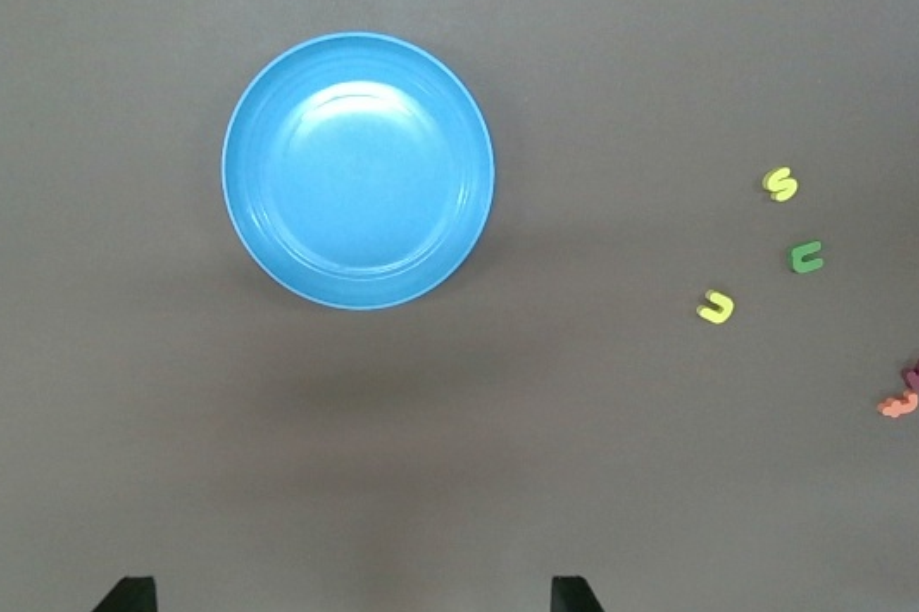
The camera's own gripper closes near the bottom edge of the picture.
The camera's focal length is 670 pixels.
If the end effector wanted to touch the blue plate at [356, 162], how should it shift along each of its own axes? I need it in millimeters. 22 to the left, then 164 up, then 351 forward
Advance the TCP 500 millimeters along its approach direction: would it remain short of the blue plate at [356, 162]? No.
